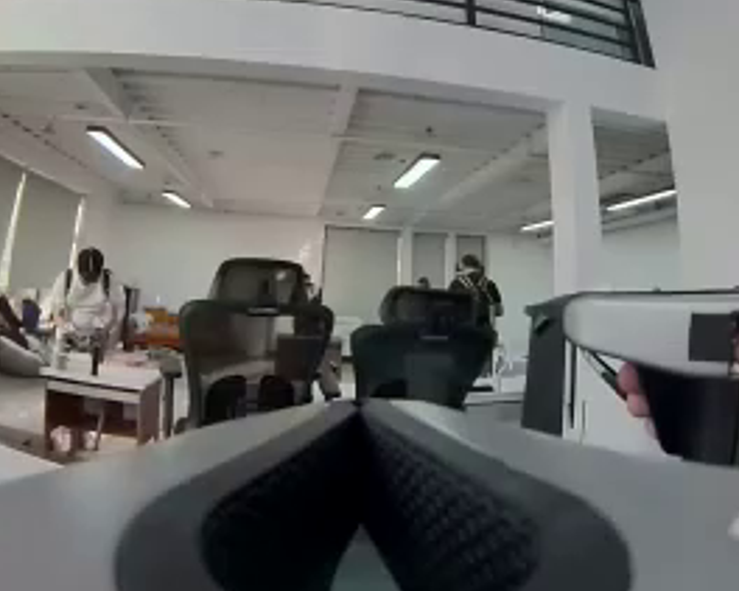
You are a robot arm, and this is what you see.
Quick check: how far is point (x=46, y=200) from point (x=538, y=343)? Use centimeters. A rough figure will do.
~647 cm

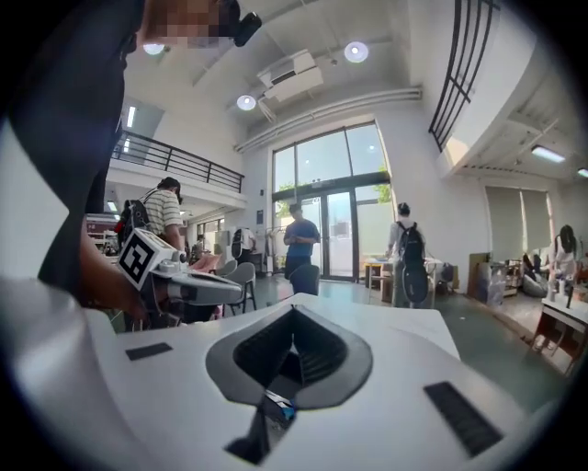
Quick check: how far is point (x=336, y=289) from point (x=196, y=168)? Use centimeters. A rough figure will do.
~498 cm

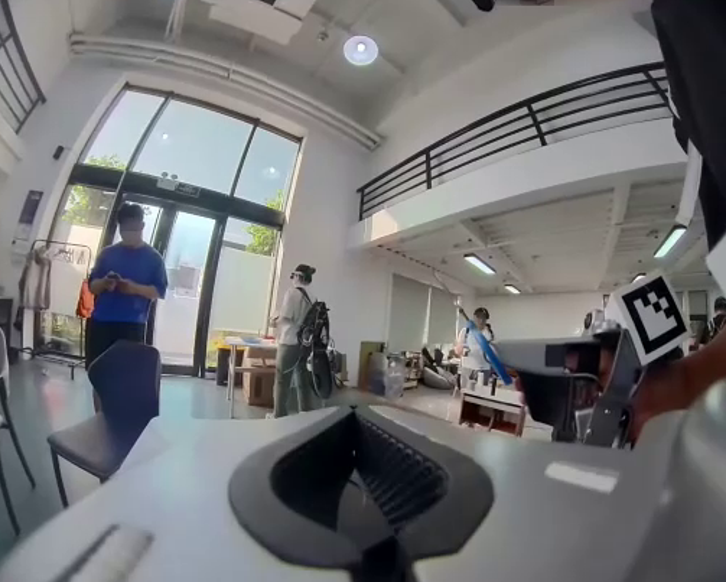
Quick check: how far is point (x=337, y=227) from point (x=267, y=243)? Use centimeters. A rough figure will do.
~127 cm

